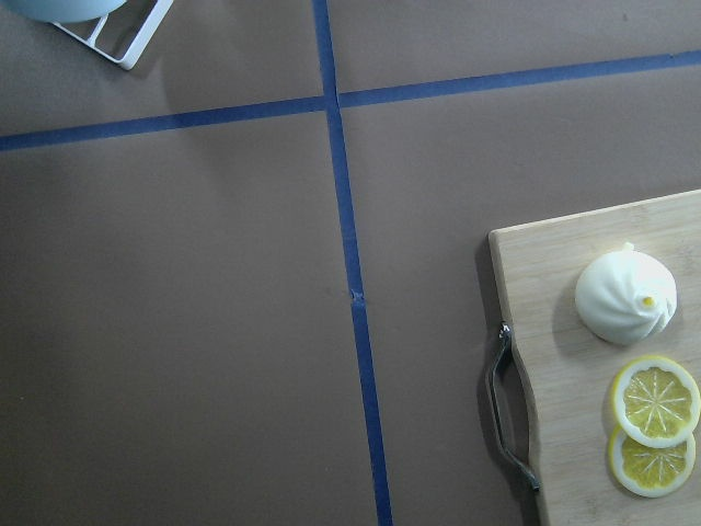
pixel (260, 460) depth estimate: 34.9 cm.
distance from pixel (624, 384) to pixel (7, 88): 45.5 cm.
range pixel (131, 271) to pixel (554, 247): 28.2 cm.
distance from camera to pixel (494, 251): 33.7 cm.
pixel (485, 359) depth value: 35.0 cm.
